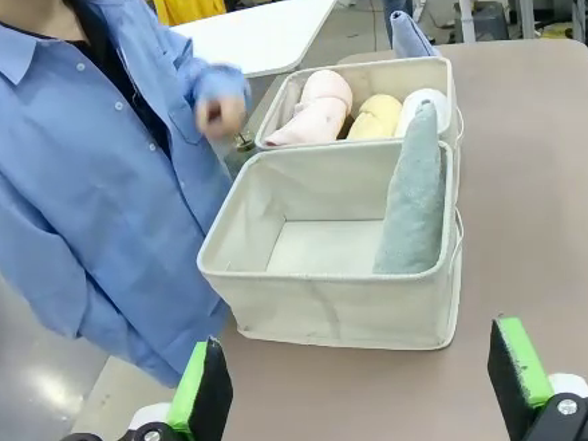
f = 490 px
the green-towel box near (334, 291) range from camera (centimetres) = 49.5
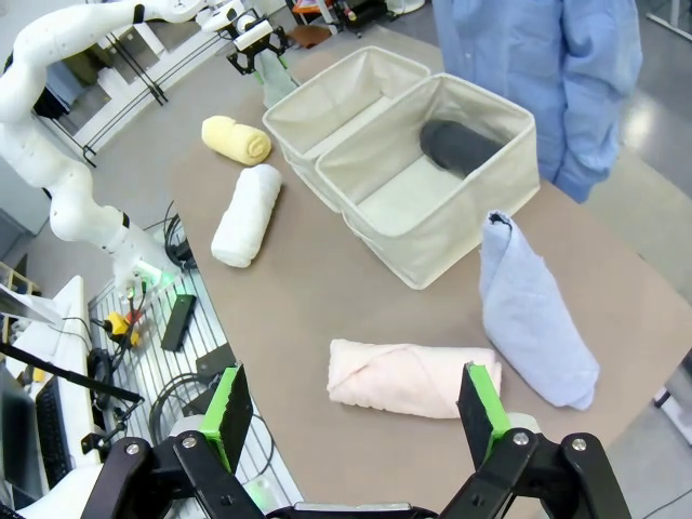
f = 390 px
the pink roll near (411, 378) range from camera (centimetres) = 44.3
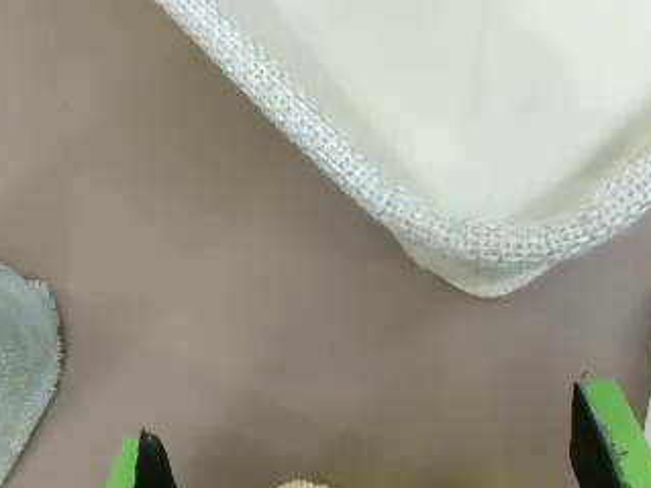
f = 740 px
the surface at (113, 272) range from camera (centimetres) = 26.6
